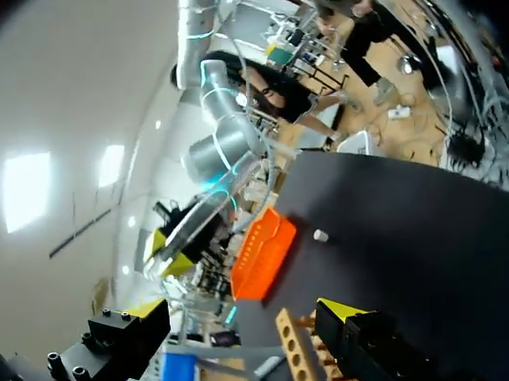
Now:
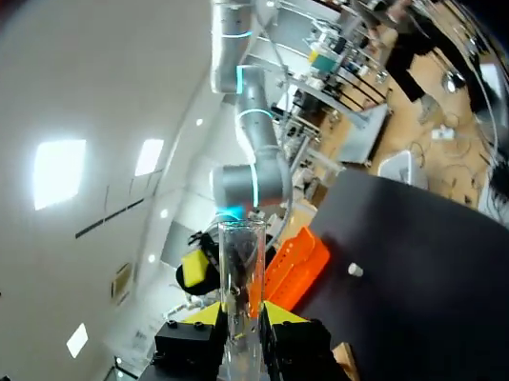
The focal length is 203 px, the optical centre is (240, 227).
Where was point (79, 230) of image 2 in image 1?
[52, 250]
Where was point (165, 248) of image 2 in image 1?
[137, 257]
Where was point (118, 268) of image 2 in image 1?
[95, 284]
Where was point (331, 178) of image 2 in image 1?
[291, 166]
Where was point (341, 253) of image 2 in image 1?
[307, 225]
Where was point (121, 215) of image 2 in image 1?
[90, 229]
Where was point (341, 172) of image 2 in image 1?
[300, 154]
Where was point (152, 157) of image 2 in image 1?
[114, 165]
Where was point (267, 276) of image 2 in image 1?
[241, 259]
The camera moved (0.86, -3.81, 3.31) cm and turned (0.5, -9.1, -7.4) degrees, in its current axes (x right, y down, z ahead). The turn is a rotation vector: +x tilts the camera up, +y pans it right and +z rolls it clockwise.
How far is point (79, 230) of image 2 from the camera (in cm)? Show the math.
Same point in image 1: (52, 250)
Lens distortion: too large to triangulate
Depth: about 189.5 cm
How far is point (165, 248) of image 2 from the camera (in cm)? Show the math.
Same point in image 1: (137, 257)
Lens distortion: too large to triangulate
Depth: about 610.3 cm
